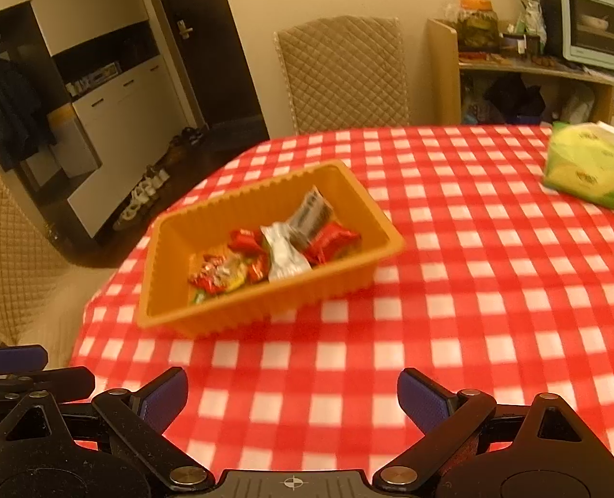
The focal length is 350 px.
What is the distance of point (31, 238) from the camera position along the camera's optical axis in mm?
1056

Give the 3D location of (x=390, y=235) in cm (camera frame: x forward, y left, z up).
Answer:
(34.9, -8.2, 1.4)

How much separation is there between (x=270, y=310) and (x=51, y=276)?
47.19 inches

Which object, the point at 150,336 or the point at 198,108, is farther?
the point at 198,108

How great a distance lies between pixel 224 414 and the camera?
0.306m

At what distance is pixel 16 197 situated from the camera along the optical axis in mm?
1706

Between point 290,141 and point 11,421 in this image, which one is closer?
point 11,421

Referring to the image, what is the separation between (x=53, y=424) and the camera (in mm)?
60

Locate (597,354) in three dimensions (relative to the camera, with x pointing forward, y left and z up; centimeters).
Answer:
(26.0, -29.3, -9.5)

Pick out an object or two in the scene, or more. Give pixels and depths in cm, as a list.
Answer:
- silver packet (284, 257): 42.0 cm
- green tissue pack (582, 170): 40.3 cm
- orange plastic tray (160, 285): 38.7 cm

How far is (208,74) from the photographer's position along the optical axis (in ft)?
9.588

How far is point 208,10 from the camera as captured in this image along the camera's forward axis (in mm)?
2531

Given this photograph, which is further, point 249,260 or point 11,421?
point 249,260

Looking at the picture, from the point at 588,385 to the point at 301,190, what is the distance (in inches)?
16.68

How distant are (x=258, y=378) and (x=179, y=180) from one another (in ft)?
8.110

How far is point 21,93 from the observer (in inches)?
59.28

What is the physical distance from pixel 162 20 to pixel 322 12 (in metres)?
2.185

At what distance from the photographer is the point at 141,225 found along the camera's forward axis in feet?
7.117
